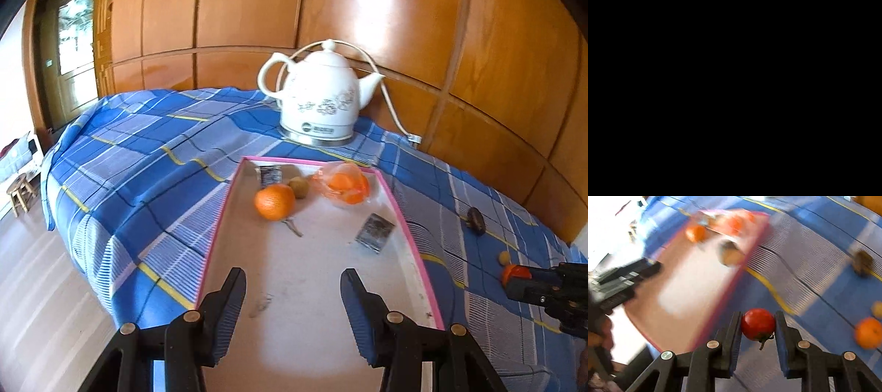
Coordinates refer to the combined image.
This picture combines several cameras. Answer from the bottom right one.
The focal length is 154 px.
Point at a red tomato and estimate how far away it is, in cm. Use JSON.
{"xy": [758, 323], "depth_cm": 10.2}
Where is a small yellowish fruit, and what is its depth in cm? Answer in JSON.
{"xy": [880, 310], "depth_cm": 16.3}
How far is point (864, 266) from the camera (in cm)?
20.1
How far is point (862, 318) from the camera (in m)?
0.18
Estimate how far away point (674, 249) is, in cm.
31.0
